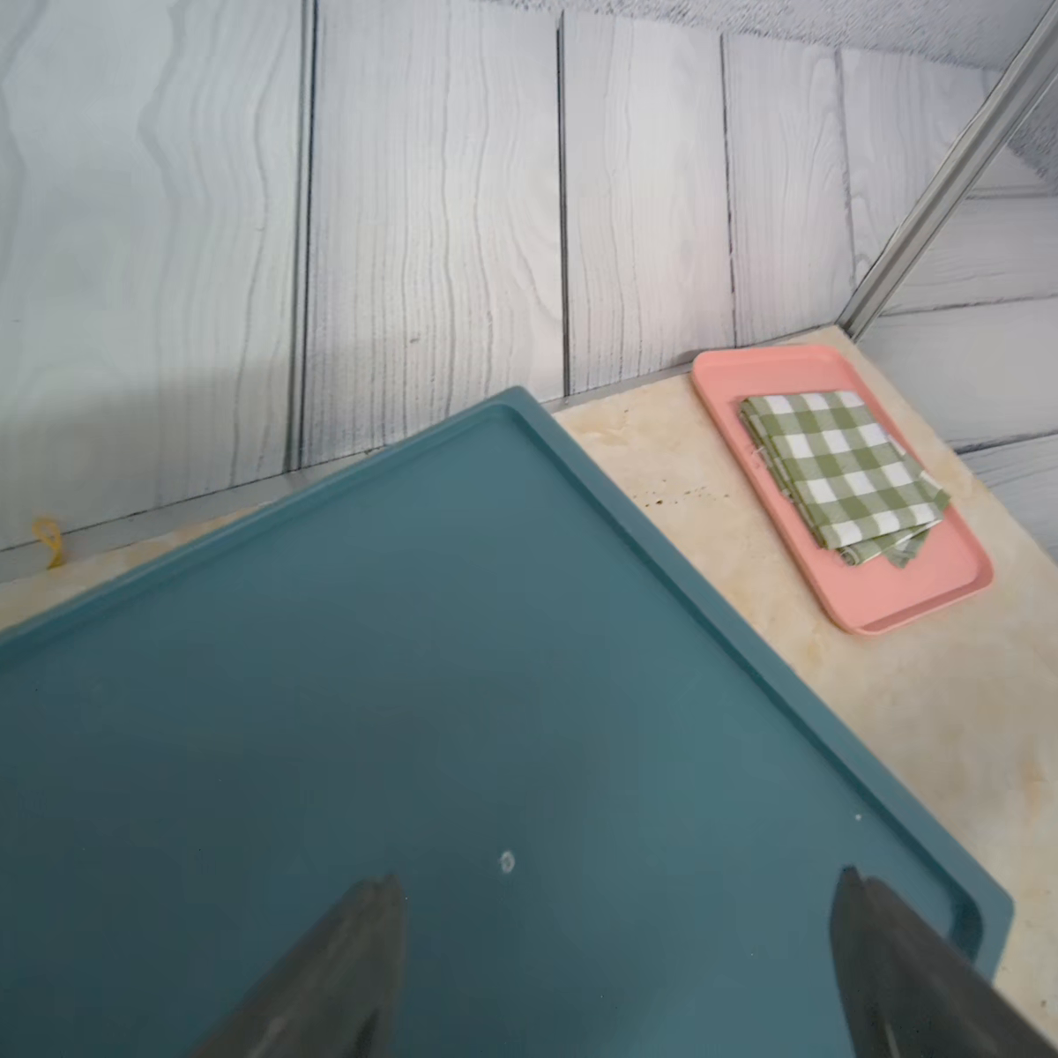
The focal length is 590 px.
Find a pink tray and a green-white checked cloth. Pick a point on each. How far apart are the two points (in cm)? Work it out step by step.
Pink tray: at (873, 597), depth ≈ 51.9 cm
Green-white checked cloth: at (867, 497), depth ≈ 55.9 cm
Gap across the image ≈ 8.6 cm
Depth gap = 55.9 − 51.9 = 4.0 cm
Straight-line distance = √(gap across the image² + depth gap²) = √(8.6² + 4.0²) = 9.5 cm
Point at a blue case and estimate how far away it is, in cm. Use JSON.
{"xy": [437, 670], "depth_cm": 14.9}
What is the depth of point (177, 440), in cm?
34.6
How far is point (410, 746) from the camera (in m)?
0.138
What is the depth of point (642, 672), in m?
0.162
